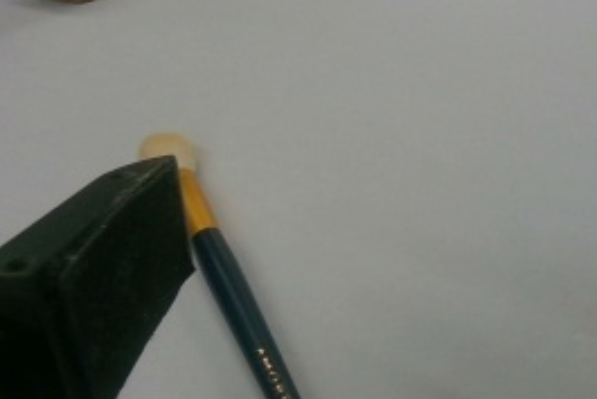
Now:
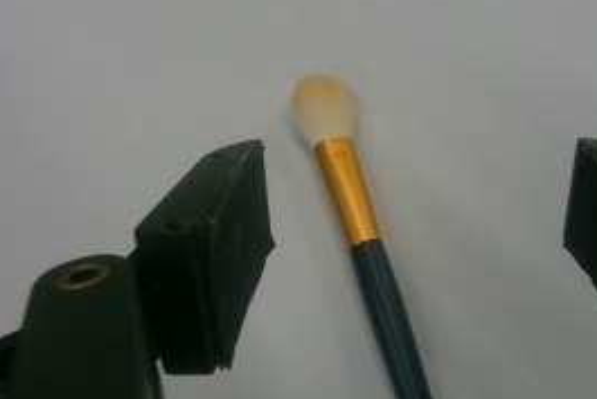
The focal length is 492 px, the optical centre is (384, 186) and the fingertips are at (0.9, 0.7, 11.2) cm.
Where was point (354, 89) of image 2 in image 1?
[197, 142]
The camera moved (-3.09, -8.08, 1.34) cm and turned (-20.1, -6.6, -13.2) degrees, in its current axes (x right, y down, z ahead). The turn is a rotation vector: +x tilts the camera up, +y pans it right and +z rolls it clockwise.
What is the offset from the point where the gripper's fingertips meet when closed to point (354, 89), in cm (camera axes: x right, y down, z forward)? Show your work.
In image 1: (197, 142)
Lens distortion: small
With the camera's turn undone = (197, 142) rotated by (20.1, 6.6, 13.2) degrees = (279, -79)
Parallax in y = -79 - 89 = -168 px
Pixels from centre = -79 - 186 = -265 px
Depth = (focal length * move down - pixels from centre * move ahead) / parallax = (492 * (-8.08) - (-265) * 1.34) / (-168) = (-3975.36 - (-355.1)) / (-168) = -3620.26 / (-168) = 21.5 cm
Right of the camera = (x - centre x) * depth / focal length = (354 - 384) * 21.5 / 492 = -1.3 cm
Down from the camera = (y - centre y) * depth / focal length = (89 - 186) * 21.5 / 492 = -4.2 cm
Offset = (right, down, depth) - fingertips = (-1.3, -4.2, 21.5) - (0.9, 0.7, 11.2) = (-2.2, -4.9, 10.3) cm
Between the fingers? no
